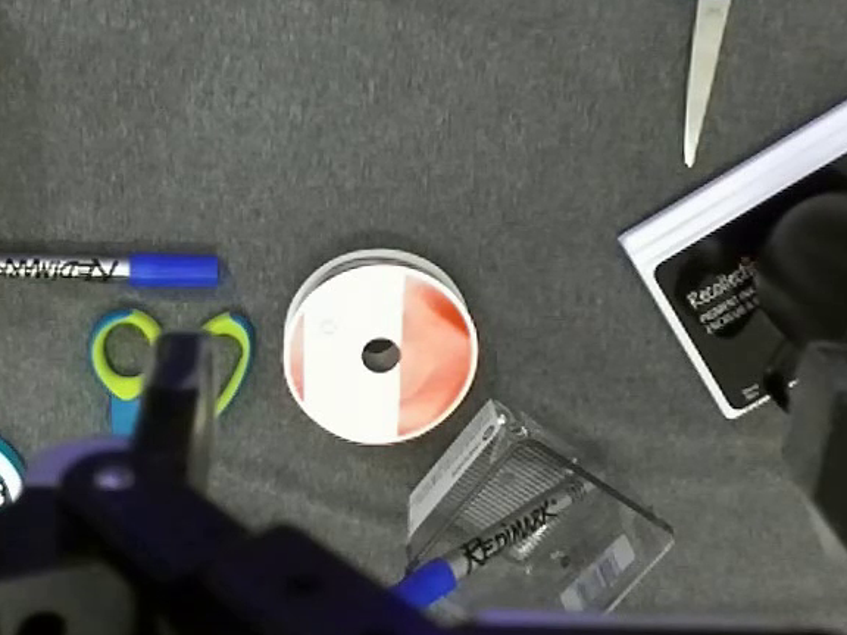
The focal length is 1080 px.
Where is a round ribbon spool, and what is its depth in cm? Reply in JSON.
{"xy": [415, 353], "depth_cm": 56.2}
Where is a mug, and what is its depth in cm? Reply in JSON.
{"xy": [841, 263], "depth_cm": 48.6}
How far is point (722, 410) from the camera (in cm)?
58.7
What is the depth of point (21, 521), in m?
0.116
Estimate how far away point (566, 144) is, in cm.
54.9
